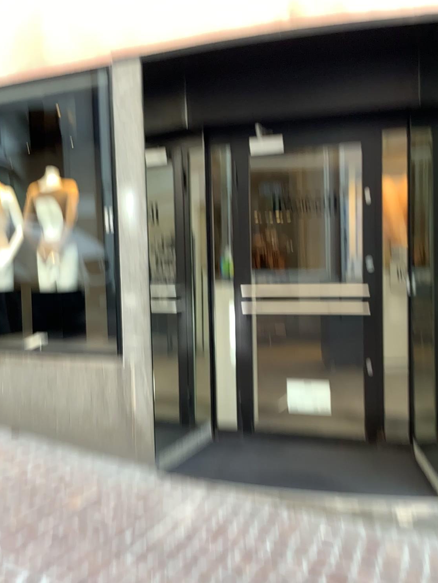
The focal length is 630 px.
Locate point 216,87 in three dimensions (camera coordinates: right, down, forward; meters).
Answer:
(-0.02, -1.35, 4.19)

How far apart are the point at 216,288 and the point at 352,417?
1459 mm

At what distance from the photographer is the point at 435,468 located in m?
3.87

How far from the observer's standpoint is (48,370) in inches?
164

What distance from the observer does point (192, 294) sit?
4.95m

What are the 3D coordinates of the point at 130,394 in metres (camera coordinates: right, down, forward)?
(-0.54, 0.63, 3.87)

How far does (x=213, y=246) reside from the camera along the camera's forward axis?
4.82 meters

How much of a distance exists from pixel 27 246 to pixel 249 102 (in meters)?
1.96

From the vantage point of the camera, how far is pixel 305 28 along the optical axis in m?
3.34

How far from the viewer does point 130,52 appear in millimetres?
3724

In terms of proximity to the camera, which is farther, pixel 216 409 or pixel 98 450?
pixel 216 409

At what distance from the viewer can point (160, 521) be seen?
327 cm

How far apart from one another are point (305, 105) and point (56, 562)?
2938 mm

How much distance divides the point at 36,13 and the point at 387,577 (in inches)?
150

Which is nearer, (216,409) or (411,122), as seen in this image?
(411,122)

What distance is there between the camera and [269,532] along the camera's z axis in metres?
3.22

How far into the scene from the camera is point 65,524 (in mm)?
3162

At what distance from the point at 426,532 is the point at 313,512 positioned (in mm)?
578

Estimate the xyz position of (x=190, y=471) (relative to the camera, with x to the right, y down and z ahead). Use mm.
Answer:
(-182, 1118, 3951)

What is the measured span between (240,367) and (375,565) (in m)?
2.19
